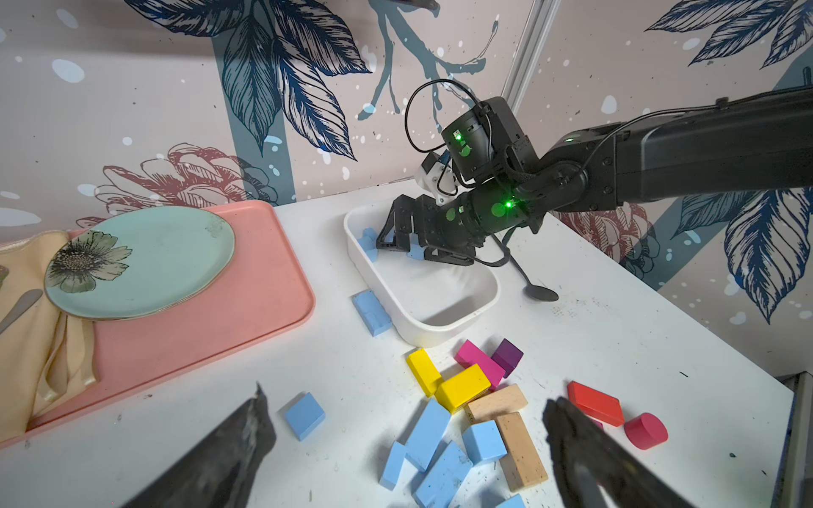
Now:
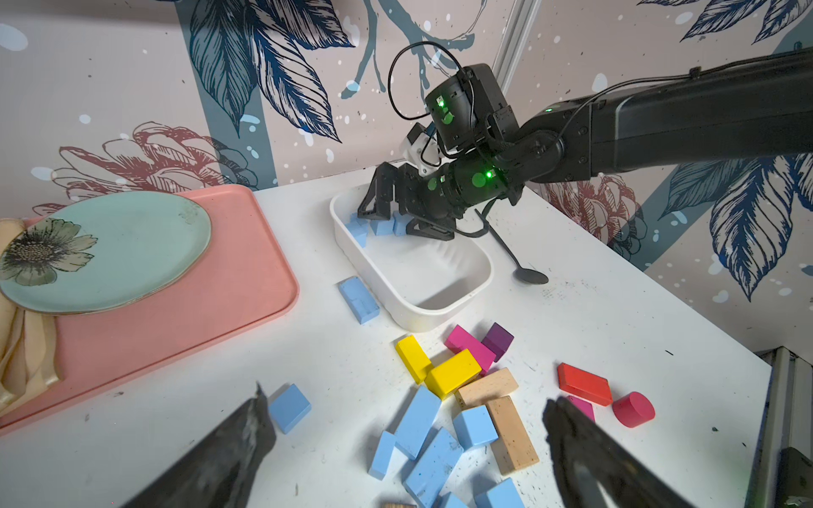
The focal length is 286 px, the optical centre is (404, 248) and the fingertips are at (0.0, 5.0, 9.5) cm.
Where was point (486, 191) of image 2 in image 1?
[506, 220]
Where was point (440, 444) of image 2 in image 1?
[449, 457]
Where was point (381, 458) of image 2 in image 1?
[392, 469]
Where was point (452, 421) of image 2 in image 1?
[461, 434]
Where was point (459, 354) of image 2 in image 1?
[469, 368]
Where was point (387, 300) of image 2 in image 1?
[395, 315]
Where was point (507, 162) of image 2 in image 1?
[529, 193]
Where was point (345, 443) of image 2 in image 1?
[357, 452]
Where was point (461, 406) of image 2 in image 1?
[470, 420]
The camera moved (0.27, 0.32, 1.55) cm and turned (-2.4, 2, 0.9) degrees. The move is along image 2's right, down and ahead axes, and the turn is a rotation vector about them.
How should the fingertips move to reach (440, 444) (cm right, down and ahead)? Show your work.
In image 1: (449, 457)
Lens distortion: small
With the camera's turn undone = (449, 457) rotated by (2.4, -2, -0.9) degrees = (441, 438)
Parallax in y = 438 - 444 = -6 px, too small to triangulate
Estimated depth ≈ 28.3 cm
Right of the camera ≈ 3.6 cm
Down from the camera ≈ 18.2 cm
Offset = (right, down, depth) - fingertips = (3.6, 18.2, 28.3) - (0.0, 5.0, 9.5) = (3.6, 13.2, 18.8) cm
Between the fingers? no
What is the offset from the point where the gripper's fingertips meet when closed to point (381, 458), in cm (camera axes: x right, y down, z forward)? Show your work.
In image 1: (392, 469)
Lens distortion: small
With the camera's turn undone = (392, 469) rotated by (2.4, -2, -0.9) degrees = (386, 451)
Parallax in y = 451 - 458 = -7 px, too small to triangulate
Estimated depth ≈ 25.5 cm
Right of the camera ≈ -2.1 cm
Down from the camera ≈ 17.6 cm
Offset = (right, down, depth) - fingertips = (-2.1, 17.6, 25.5) - (0.0, 5.0, 9.5) = (-2.1, 12.6, 16.0) cm
Between the fingers? no
